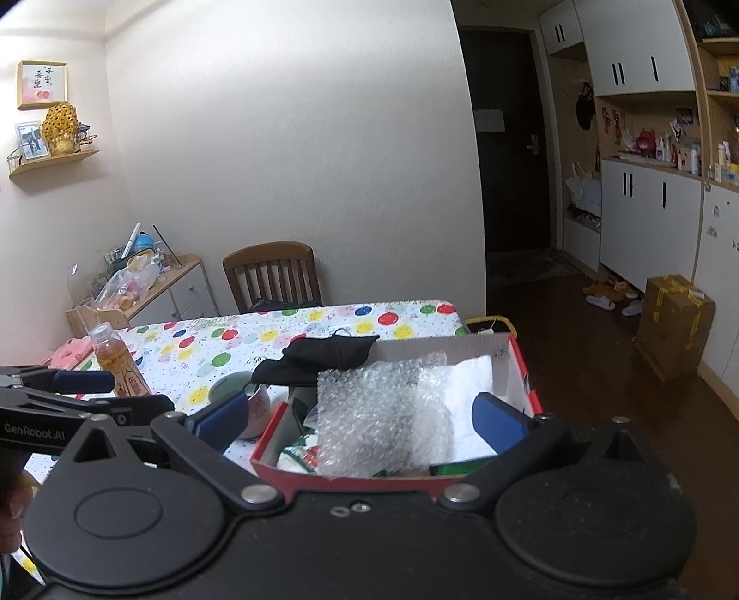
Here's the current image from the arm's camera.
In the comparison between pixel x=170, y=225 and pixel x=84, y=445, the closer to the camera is pixel x=84, y=445.
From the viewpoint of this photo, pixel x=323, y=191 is 1.3 m away.
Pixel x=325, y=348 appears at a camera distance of 0.4 m.
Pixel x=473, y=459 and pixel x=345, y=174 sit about 1.2 m from each other.
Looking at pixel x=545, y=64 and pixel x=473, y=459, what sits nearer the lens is pixel x=473, y=459.
